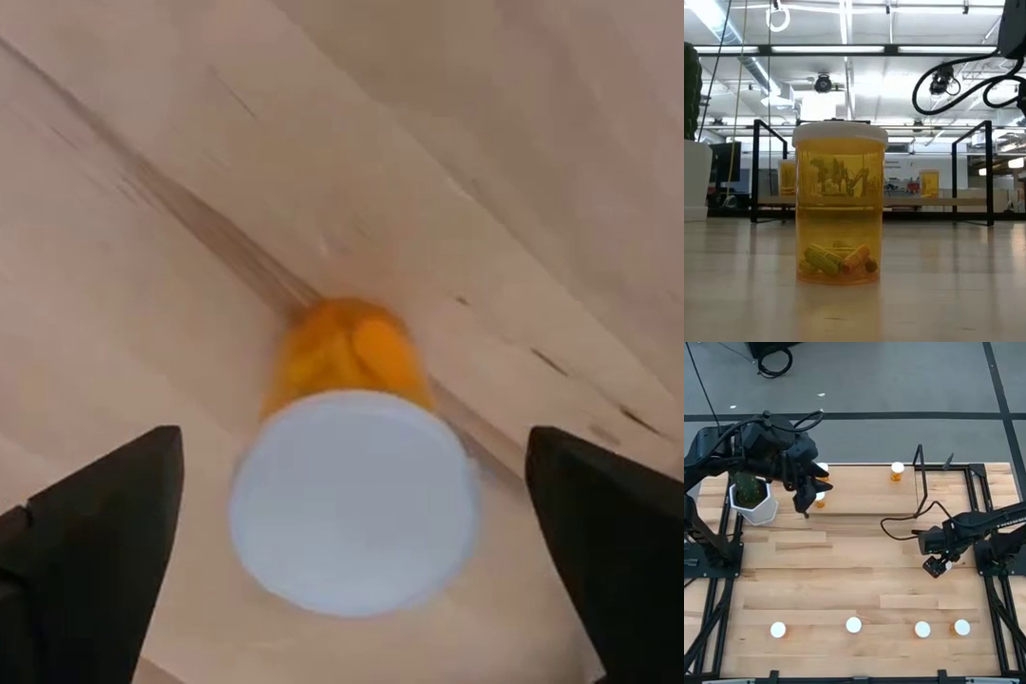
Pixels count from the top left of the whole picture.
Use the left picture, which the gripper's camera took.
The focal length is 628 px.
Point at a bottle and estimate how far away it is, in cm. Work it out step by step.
Pixel: (353, 487)
Opposite edges: (262, 429), (476, 502)
Size in pixels = √((476 - 262)² + (502 - 429)²) = 226 px
Actual size ≈ 4.0 cm
Depth = focal length · actual size / size in pixels = 628 · 4.0 / 226 = 11.1 cm
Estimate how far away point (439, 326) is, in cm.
16.8
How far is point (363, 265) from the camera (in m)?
0.163
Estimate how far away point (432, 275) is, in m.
0.163
